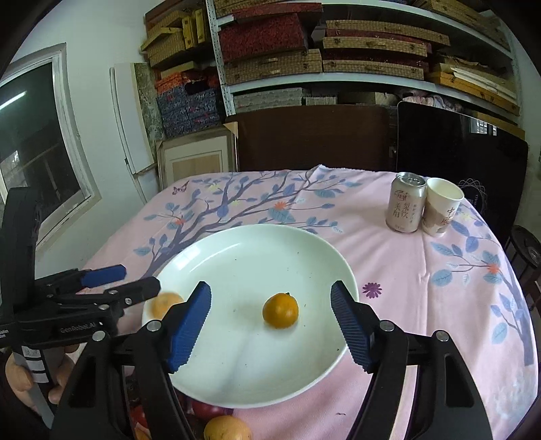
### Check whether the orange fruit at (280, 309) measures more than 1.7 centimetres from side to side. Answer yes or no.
Yes.

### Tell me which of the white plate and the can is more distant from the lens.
can

